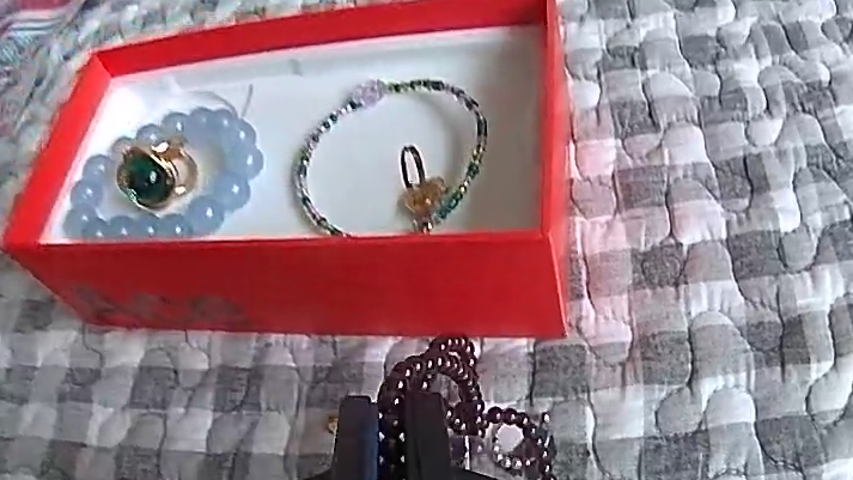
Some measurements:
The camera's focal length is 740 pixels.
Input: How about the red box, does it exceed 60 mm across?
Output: Yes.
